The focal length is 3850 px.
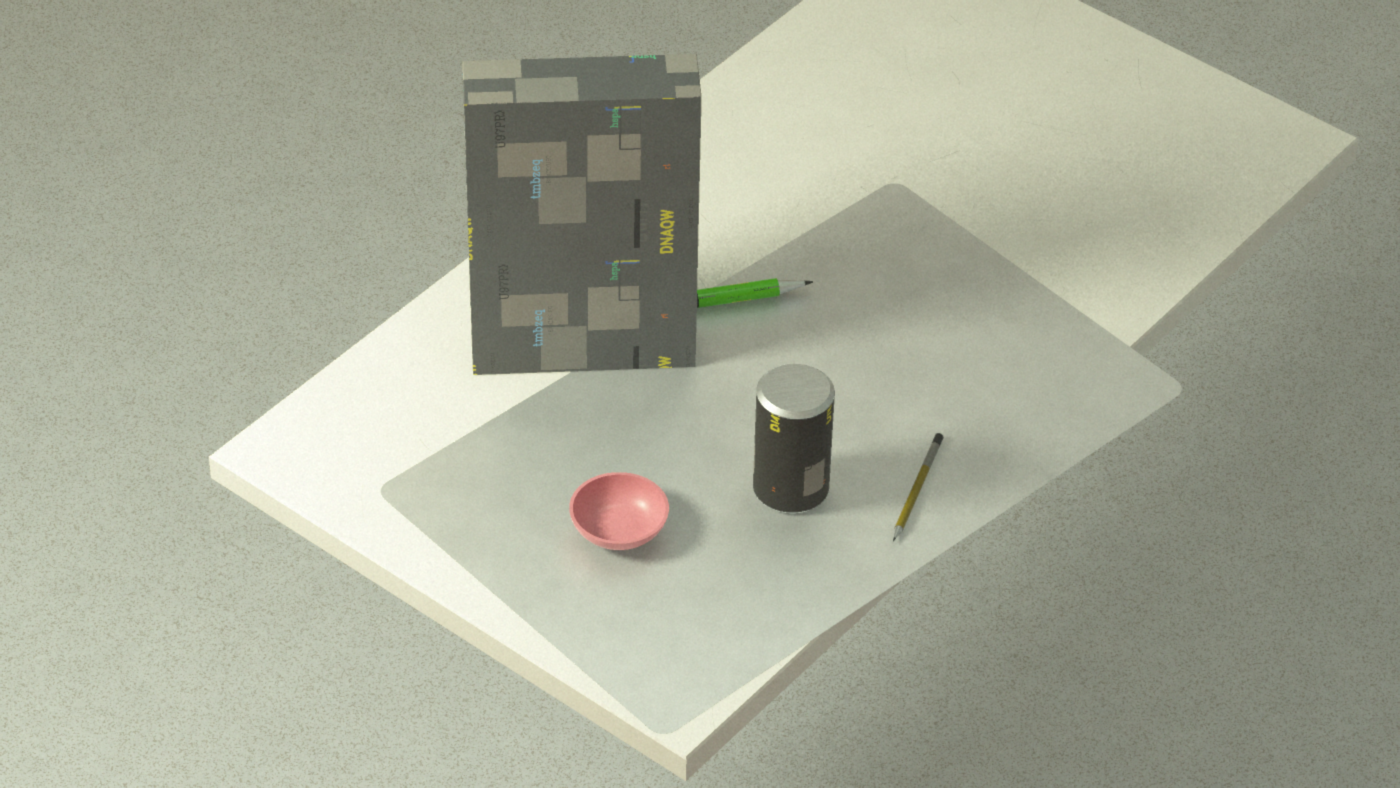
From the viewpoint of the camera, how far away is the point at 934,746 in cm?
403.5

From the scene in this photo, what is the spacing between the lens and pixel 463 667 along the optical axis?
410.3 centimetres

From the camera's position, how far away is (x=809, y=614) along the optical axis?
322.0 cm

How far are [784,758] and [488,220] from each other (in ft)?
3.077

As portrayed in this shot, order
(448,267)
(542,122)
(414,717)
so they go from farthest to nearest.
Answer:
(448,267) → (414,717) → (542,122)

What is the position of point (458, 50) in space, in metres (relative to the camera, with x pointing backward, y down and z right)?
(-4.848, -0.432, -0.304)

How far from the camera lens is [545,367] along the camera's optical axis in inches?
134.61

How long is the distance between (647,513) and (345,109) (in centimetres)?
158.7

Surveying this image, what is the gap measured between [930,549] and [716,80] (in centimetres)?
64.7

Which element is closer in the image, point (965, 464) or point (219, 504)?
point (965, 464)

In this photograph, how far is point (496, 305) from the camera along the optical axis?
11.033 feet

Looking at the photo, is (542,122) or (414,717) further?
(414,717)

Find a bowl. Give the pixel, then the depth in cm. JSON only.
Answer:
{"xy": [619, 510], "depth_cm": 329.8}

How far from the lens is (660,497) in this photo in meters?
3.283

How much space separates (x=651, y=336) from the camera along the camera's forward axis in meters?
3.402

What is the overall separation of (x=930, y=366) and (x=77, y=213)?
152.4 centimetres

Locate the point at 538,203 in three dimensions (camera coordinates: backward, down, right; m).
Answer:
(-3.284, -0.162, -0.138)

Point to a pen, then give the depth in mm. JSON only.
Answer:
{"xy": [918, 484], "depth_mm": 3321}

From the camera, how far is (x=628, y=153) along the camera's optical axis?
3.252 m
